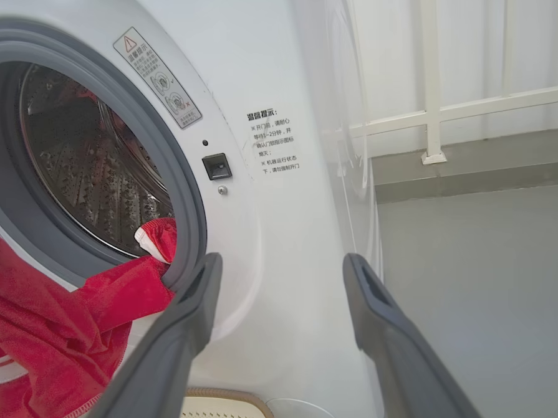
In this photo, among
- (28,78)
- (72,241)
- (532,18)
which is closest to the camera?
(28,78)

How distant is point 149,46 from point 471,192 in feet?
3.250

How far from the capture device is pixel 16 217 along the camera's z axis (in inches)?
16.22

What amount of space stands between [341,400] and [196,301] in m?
0.364

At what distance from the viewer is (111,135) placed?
66.7cm

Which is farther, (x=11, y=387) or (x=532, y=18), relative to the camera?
(x=532, y=18)

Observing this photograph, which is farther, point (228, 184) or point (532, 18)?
point (532, 18)

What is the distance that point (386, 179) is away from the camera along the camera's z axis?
39.87 inches

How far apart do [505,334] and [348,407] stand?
0.358m

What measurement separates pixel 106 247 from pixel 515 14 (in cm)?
111.5

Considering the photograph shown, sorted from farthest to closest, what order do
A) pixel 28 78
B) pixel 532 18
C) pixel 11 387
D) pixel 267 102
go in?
pixel 532 18 > pixel 28 78 > pixel 11 387 > pixel 267 102

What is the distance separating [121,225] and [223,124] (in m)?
0.500

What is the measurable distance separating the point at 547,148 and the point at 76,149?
1247 millimetres

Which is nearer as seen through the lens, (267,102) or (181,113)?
(267,102)

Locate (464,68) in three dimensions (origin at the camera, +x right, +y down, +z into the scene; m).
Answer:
(0.542, -0.409, 0.886)

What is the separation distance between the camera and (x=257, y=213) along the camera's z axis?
256mm

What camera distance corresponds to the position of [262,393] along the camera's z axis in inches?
16.02

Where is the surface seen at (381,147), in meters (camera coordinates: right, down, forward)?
(0.365, -0.215, 1.088)

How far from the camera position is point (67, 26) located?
9.25 inches

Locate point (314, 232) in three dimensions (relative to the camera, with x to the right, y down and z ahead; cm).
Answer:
(3.0, 1.9, 24.7)

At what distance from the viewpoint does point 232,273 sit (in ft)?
1.068

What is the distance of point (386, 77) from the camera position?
3.083 feet

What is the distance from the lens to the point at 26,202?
42.8cm
